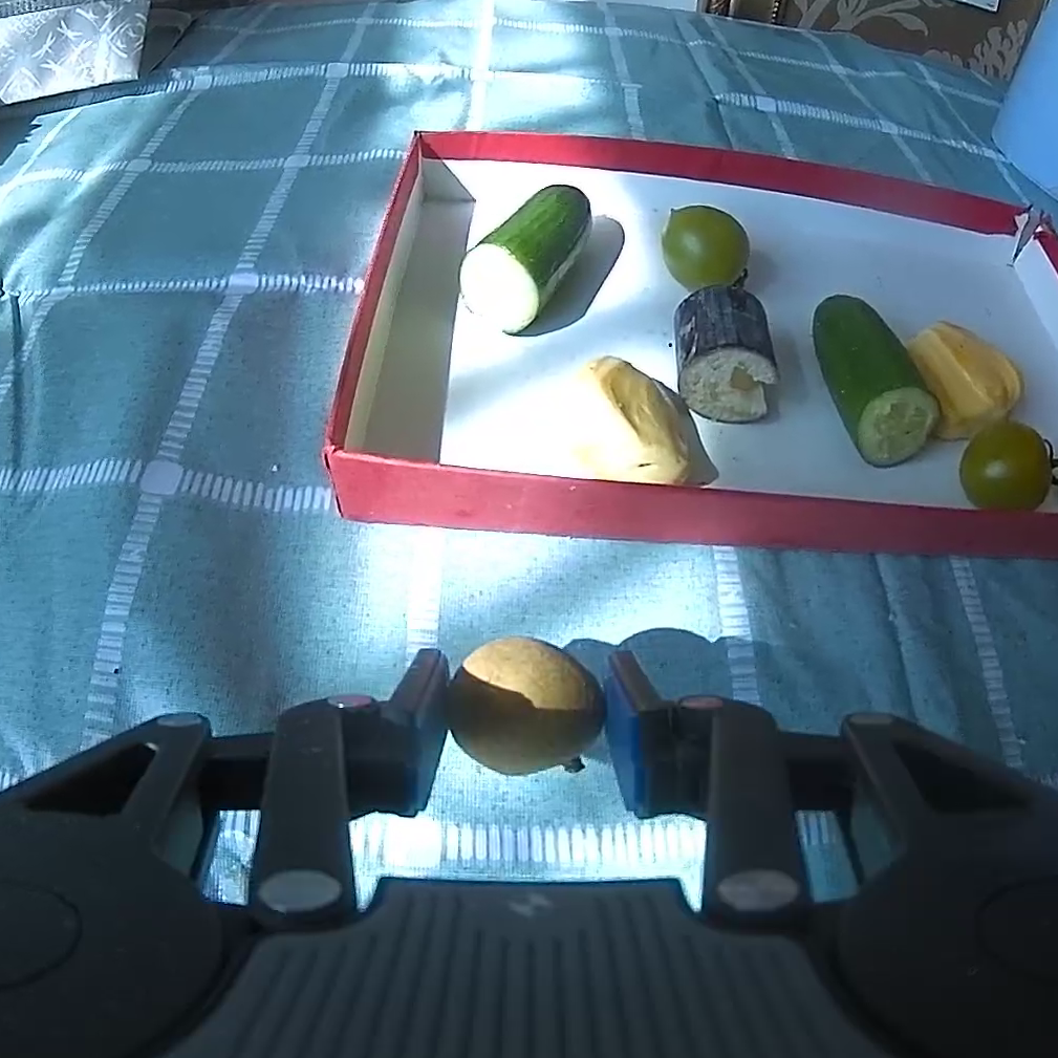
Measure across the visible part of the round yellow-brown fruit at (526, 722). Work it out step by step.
Real size ~ 2.6 cm
Endpoints: (525, 636), (528, 773)
Apparent size = sqrt((528 - 525)**2 + (773 - 636)**2) = 137 px
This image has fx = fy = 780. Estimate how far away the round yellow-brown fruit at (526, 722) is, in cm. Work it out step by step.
Distance = focal length * real size / apparent size = 780 * 2.6 / 137 = 14.8 cm
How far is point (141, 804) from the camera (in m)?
0.069
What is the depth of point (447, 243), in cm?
31.9
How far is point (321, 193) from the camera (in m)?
0.342
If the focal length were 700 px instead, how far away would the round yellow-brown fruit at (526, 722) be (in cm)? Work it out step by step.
Distance = focal length * real size / apparent size = 700 * 2.6 / 137 = 13.3 cm
